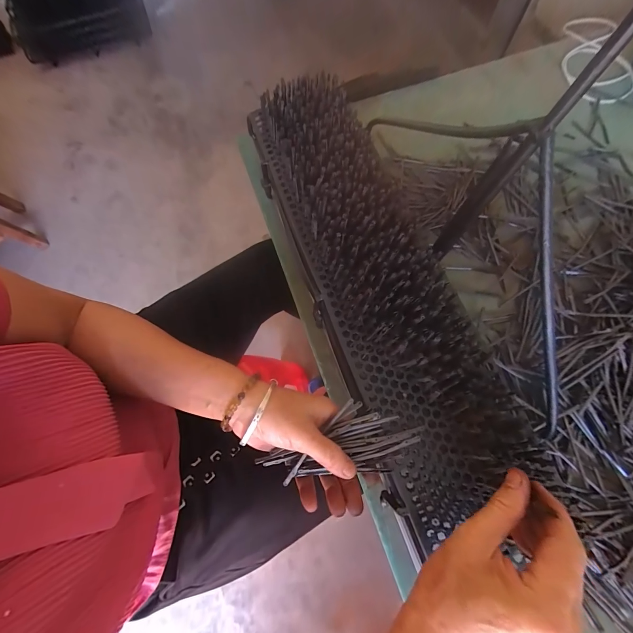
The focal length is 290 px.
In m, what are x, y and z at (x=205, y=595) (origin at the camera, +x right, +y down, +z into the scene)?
(-0.310, 0.776, 0.815)

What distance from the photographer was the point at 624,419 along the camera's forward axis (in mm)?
340

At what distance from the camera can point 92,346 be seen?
28.5 centimetres

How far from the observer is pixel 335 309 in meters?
0.319

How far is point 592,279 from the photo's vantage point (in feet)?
1.364

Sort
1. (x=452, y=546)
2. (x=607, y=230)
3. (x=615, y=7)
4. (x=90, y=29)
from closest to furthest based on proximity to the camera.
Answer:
(x=452, y=546) < (x=607, y=230) < (x=615, y=7) < (x=90, y=29)

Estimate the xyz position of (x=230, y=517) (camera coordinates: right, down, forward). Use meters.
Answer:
(-0.106, 0.247, 0.361)

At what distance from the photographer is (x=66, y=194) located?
1328 millimetres

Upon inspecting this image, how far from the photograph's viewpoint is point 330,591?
2.555 ft

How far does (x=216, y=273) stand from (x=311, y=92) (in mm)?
335

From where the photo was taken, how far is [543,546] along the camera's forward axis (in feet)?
0.563

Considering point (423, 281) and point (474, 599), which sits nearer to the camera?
point (474, 599)

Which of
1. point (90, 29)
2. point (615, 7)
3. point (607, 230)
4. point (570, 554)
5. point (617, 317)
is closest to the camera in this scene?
point (570, 554)

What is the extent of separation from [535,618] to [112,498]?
0.898ft

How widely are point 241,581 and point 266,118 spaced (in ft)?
3.613

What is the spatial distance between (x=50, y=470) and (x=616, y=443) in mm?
545

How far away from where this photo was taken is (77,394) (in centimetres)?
23.2

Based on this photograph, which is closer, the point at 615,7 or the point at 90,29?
the point at 615,7

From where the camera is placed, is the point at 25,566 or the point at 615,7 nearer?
the point at 25,566

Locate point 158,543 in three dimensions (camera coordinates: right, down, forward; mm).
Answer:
(-163, 234, 302)

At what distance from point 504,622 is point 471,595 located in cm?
1.7

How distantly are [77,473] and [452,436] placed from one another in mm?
309

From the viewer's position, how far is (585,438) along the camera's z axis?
34.8 centimetres
